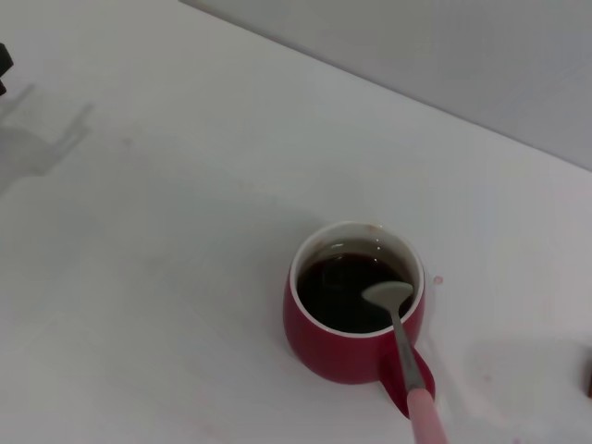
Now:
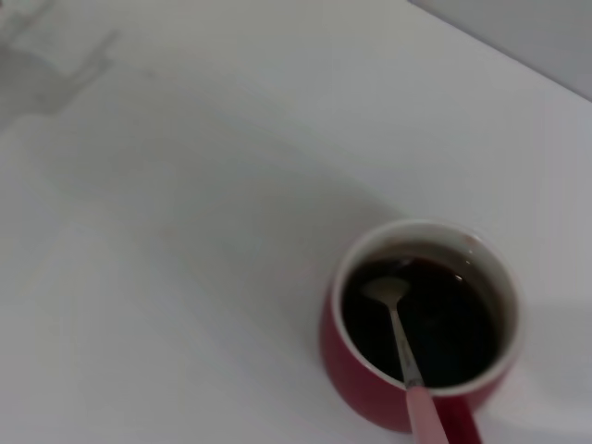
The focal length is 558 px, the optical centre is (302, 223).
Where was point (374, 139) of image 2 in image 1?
[306, 173]
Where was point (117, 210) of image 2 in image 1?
[108, 247]
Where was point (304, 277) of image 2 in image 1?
[264, 282]
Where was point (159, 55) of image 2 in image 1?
[128, 123]
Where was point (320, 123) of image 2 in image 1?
[264, 165]
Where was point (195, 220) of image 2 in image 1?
[173, 248]
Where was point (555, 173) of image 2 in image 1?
[443, 186]
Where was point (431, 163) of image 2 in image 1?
[352, 187]
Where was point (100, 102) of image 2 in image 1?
[83, 164]
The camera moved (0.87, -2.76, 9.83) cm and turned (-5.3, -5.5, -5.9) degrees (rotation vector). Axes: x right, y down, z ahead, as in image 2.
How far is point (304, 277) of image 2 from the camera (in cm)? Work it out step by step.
In image 1: (264, 282)
Lens distortion: small
With the camera's turn undone = (264, 282) rotated by (5.3, 5.5, 5.9) degrees = (314, 229)
Disparity in y = 229 − 277 = -48 px
Pixels from centre = 229 − 223 = 6 px
Depth = (focal length × move down − pixels from centre × move ahead) ÷ disparity = (558 × (-2.76) − 6 × 9.83) ÷ (-48) = (-1540.08 − 58.98) ÷ (-48) = -1599.06 ÷ (-48) = 33.3 cm
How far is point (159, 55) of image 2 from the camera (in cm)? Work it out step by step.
In image 1: (128, 123)
Lens distortion: small
With the camera's turn undone = (128, 123) rotated by (5.3, 5.5, 5.9) degrees = (196, 57)
Disparity in x = 196 − 159 = 37 px
Pixels from centre = 196 − 302 = -106 px
Depth = (focal length × move right − pixels from centre × move ahead) ÷ disparity = (558 × 0.87 − (-106) × 9.83) ÷ 37 = (485.46 − (-1041.98)) ÷ 37 = 1527.44 ÷ 37 = 41.3 cm
